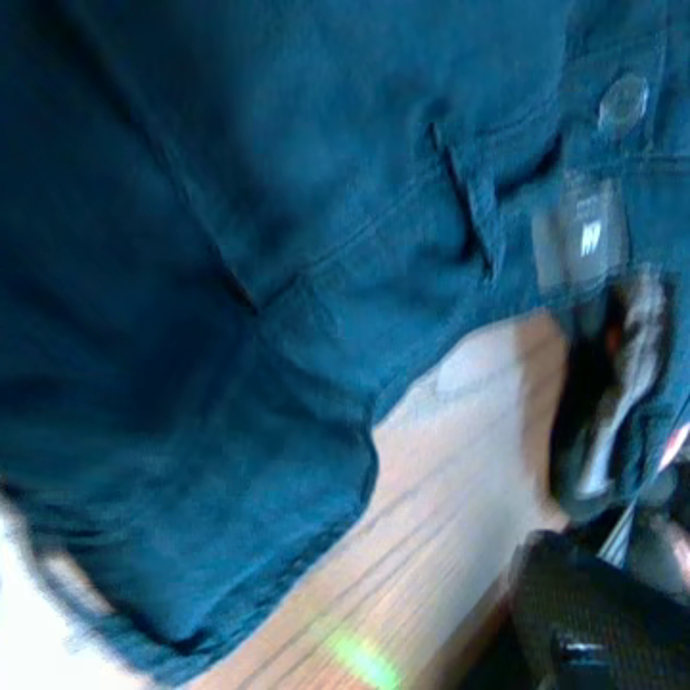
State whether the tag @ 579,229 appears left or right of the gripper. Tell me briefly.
For the tag @ 579,229, it's right.
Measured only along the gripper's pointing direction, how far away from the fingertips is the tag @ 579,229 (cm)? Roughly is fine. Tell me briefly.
Roughly 13 cm.
